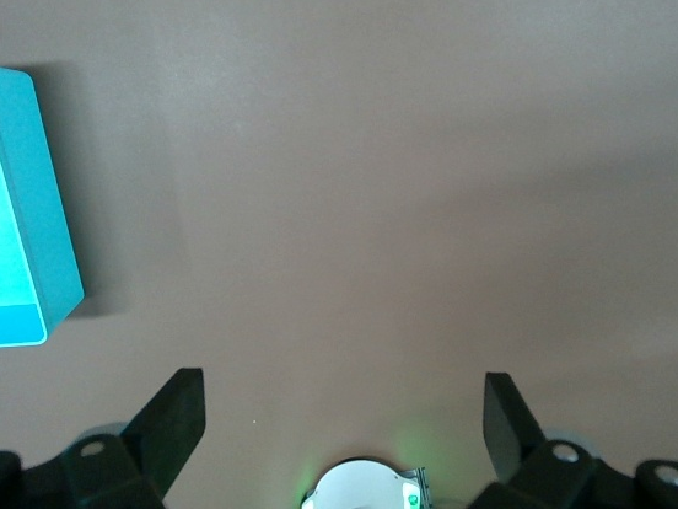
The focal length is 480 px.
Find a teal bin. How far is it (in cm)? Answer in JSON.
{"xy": [28, 272], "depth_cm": 53.7}
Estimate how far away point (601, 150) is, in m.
0.624
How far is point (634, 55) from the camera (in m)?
0.595
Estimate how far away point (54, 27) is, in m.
0.560
